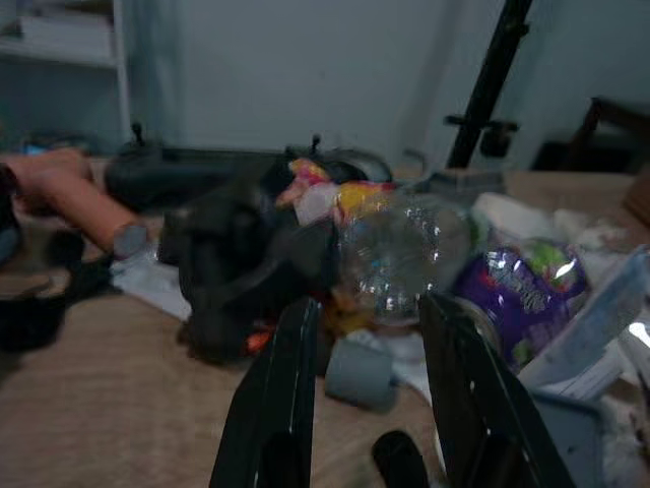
What's the distance from my viewpoint to the spot at pixel (22, 428)? Answer in inches. Roughly is fine.
Answer:
7 inches
Camera-wise, the spot at pixel (50, 362) or the spot at pixel (157, 168), which is closer?
Answer:
the spot at pixel (50, 362)
What's the depth to the purple wrapper at (519, 285)? Answer in inches. Roughly is fine.
Answer:
9 inches
Which of these is closer to the viewer: the spot at pixel (339, 253) or the spot at pixel (154, 297)?
Answer:
the spot at pixel (339, 253)
Estimate the camera's range to the bottle at (395, 250). Answer in inches. Roughly is fine.
Answer:
8 inches
I'd like the distance from the camera to the spot at pixel (105, 255). Answer in inches. Roughly is fine.
Answer:
11 inches
